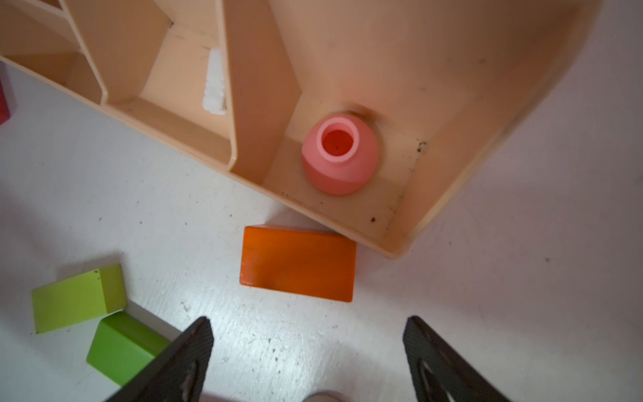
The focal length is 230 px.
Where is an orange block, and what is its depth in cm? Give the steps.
Location: (298, 262)
Edges: (242, 255), (355, 268)
Apparent size = sqrt((355 - 242)**2 + (268 - 255)**2) = 114 px
Physical size ~ 6.0 cm
Distance = focal length * physical size / apparent size = 230 * 6.0 / 114 = 12.1 cm
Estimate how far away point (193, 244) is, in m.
0.16
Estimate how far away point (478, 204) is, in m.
0.13
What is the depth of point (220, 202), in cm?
15.7
